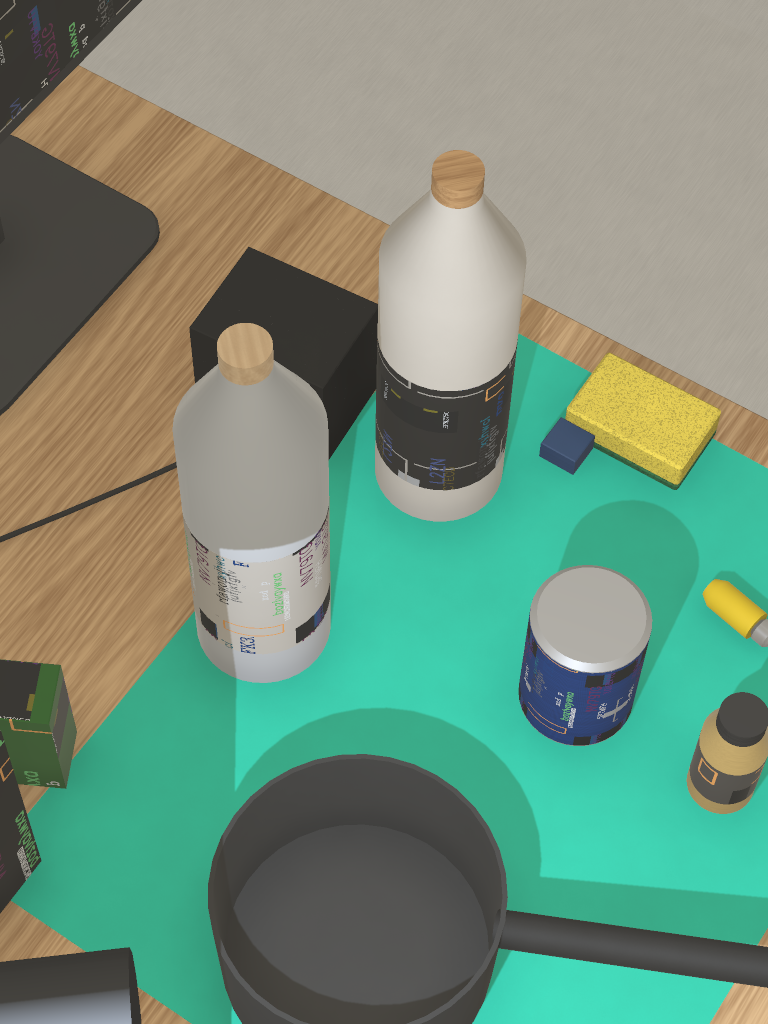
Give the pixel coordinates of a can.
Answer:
(583, 654)

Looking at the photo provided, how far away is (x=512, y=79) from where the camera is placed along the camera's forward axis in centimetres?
290.1

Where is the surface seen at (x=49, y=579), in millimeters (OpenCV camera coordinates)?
(-222, 45, 1445)

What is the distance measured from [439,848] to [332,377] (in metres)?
0.31

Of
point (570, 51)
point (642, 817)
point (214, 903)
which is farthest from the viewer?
point (570, 51)

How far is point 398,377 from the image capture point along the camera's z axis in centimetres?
134.9

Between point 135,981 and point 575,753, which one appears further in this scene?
point 575,753

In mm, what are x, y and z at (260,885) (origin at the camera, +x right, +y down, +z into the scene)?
(-75, 228, 1330)

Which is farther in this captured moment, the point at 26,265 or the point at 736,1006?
the point at 26,265

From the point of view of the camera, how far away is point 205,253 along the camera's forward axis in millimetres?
1589

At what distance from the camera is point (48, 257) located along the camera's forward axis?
1.57 m

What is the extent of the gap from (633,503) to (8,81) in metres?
0.51

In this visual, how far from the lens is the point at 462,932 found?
1316 mm

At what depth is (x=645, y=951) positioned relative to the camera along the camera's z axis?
3.946 feet

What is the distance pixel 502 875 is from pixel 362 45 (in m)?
1.89

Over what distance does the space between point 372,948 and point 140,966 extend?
0.14 metres

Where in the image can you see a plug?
[737,610]

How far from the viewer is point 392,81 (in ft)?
9.50

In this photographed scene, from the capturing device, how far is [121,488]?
1.48 meters
